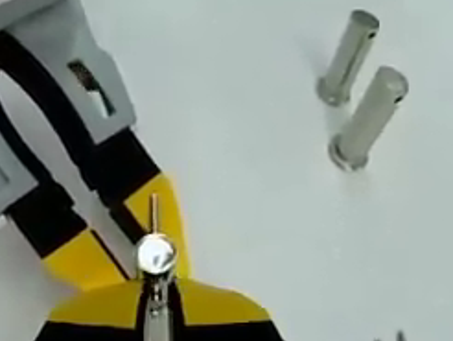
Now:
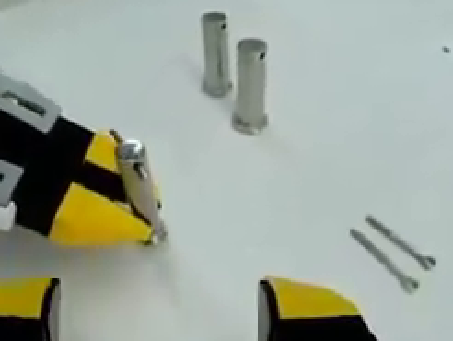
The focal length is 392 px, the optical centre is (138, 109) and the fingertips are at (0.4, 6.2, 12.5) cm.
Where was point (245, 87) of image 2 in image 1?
[363, 120]
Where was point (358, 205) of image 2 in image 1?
[401, 314]
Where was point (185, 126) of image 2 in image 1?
[282, 128]
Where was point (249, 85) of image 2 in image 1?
[368, 120]
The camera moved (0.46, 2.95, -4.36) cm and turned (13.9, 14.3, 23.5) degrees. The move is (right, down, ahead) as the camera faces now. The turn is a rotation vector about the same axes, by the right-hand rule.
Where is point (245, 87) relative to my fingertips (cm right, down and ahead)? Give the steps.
Match in image 1: (363, 120)
Lens distortion: too large to triangulate
Depth ≈ 25.0 cm
Right of the camera ≈ 7.0 cm
Down from the camera ≈ -1.4 cm
From the fingertips = (right, down, depth) − fingertips = (7.0, -1.4, 25.0) − (0.4, 6.2, 12.5) = (6.6, -7.6, 12.5) cm
Between the fingers? no
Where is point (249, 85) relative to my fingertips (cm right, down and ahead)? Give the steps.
Match in image 1: (368, 120)
Lens distortion: too large to triangulate
Depth ≈ 24.7 cm
Right of the camera ≈ 7.2 cm
Down from the camera ≈ -1.5 cm
From the fingertips = (right, down, depth) − fingertips = (7.2, -1.5, 24.7) − (0.4, 6.2, 12.5) = (6.8, -7.7, 12.2) cm
Between the fingers? no
